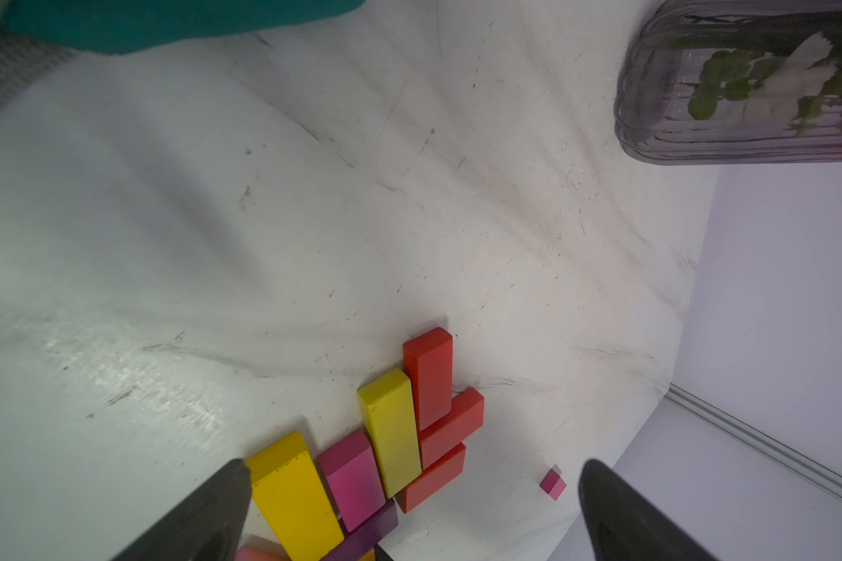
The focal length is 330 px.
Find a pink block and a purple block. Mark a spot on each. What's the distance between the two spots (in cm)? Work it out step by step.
Pink block: at (349, 465), depth ~ 18.7 cm
Purple block: at (382, 522), depth ~ 23.1 cm
Gap in the image plane ~ 6.1 cm
Depth gap = 23.1 - 18.7 = 4.4 cm
Straight-line distance = sqrt(gap in the image plane**2 + depth gap**2) = sqrt(6.1**2 + 4.4**2) = 7.5 cm
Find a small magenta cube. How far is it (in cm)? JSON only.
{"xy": [552, 484], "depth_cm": 46.7}
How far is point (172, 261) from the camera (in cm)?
11.6
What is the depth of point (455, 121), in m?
0.16
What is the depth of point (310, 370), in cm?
16.6
